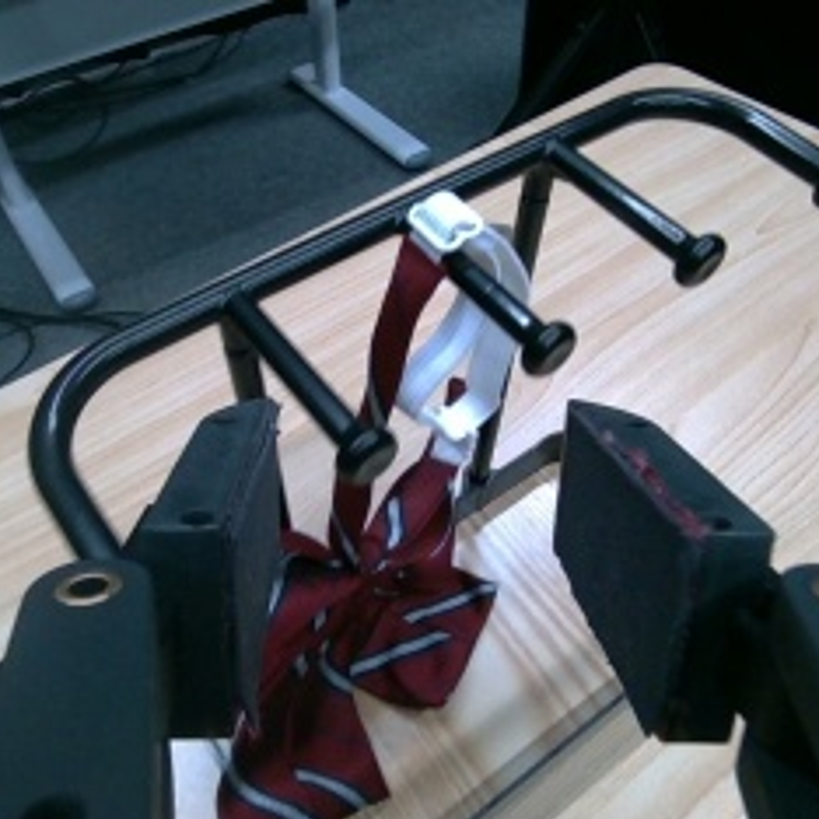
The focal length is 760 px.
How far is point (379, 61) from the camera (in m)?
1.82
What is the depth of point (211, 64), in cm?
185.0
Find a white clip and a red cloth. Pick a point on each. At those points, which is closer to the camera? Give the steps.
White clip: at (446, 222), depth: about 15.7 cm
Red cloth: at (292, 782), depth: about 24.5 cm
Comparison: 15.7 < 24.5
Closer: white clip
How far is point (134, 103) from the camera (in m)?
1.75
